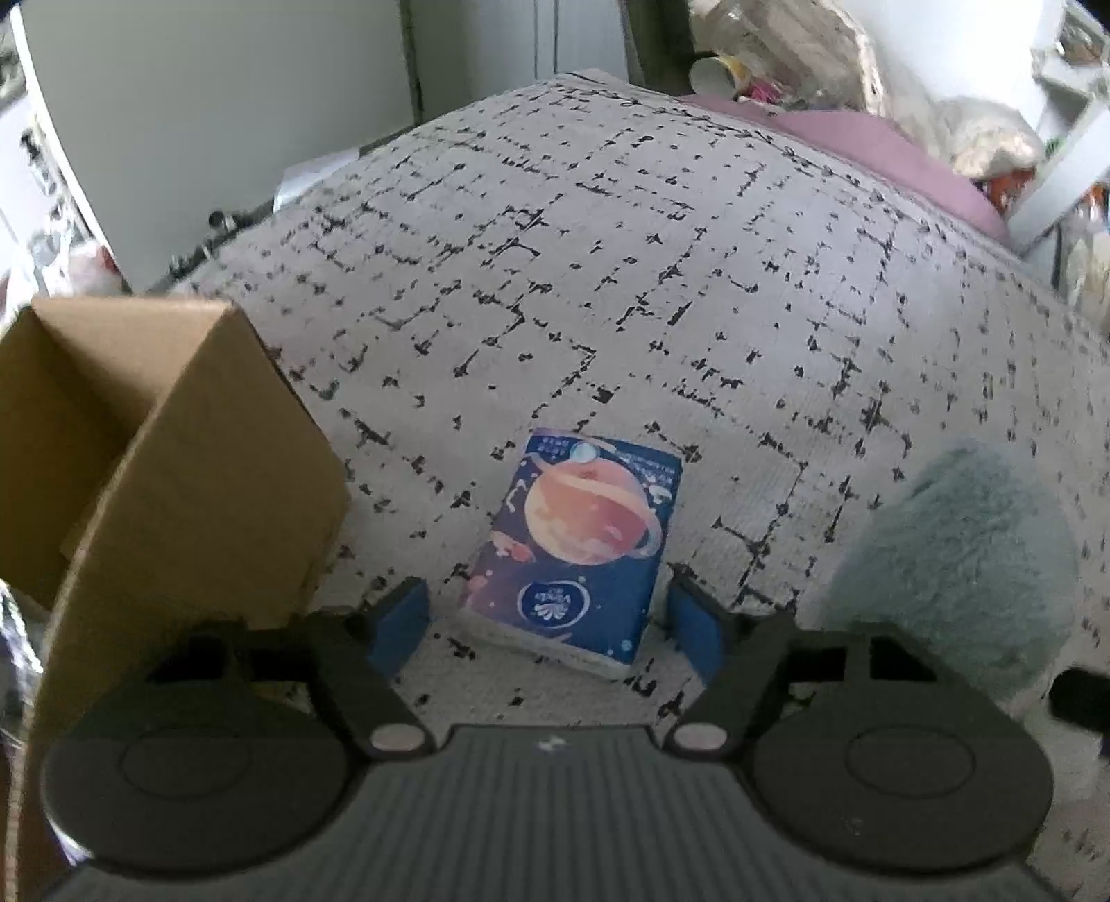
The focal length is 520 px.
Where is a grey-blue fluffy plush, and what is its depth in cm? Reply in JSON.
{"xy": [972, 562], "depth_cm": 8.8}
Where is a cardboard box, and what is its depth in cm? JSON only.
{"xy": [171, 490], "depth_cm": 8.8}
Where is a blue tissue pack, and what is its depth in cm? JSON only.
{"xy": [560, 583], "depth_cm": 13.7}
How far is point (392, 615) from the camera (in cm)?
11.4
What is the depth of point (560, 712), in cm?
13.9
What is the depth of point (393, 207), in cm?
26.9
